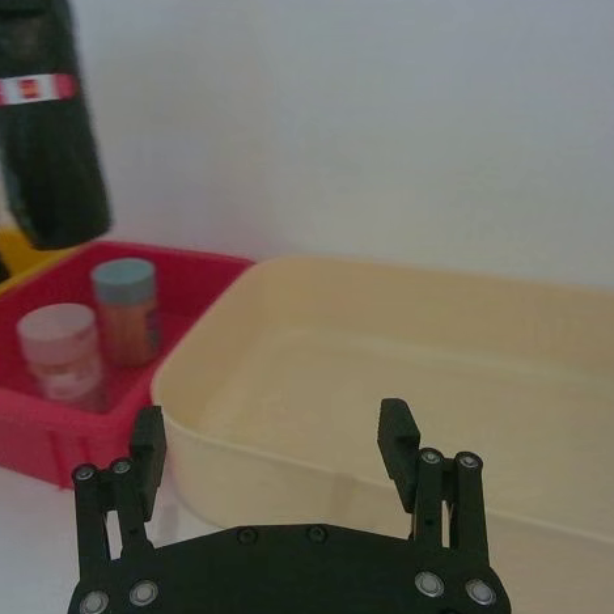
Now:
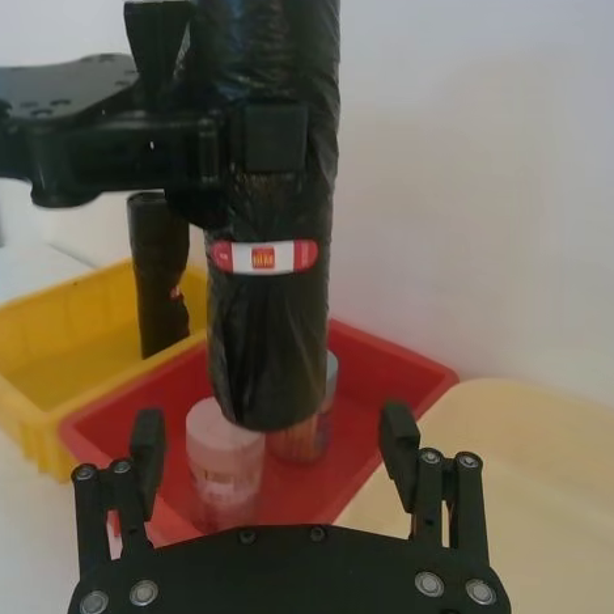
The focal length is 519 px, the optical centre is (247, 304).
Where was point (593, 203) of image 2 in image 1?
[319, 97]
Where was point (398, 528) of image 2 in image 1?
[228, 387]
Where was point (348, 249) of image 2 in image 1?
[146, 177]
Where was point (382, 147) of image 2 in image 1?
[155, 78]
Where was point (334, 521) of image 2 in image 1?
[162, 363]
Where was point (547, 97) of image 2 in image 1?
[269, 17]
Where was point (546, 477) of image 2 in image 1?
[336, 327]
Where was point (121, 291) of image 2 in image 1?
out of view
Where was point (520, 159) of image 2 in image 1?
[261, 71]
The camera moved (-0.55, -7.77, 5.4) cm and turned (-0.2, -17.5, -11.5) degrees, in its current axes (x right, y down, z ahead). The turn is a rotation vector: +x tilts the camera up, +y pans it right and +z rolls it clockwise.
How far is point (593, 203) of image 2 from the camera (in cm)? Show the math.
Same point in image 1: (319, 97)
Lens distortion: small
With the camera's turn undone = (319, 97) rotated by (0.2, 17.5, 11.5) degrees = (539, 110)
Parallax in y = 110 - 203 = -93 px
Pixels from centre = 110 - 304 = -194 px
Depth = (focal length * move down - pixels from centre * move ahead) / parallax = (519 * (-7.77) - (-194) * 5.4) / (-93) = (-4032.63 - (-1047.6)) / (-93) = -2985.03 / (-93) = 32.1 cm
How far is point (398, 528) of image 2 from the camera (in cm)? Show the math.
Same point in image 1: (228, 387)
Lens distortion: small
With the camera's turn undone = (228, 387) rotated by (0.2, 17.5, 11.5) degrees = (372, 398)
Parallax in y = 398 - 528 = -130 px
Pixels from centre = 398 - 304 = 94 px
Depth = (focal length * move down - pixels from centre * move ahead) / parallax = (519 * (-7.77) - 94 * 5.4) / (-130) = (-4032.63 - 507.6) / (-130) = -4540.23 / (-130) = 34.9 cm
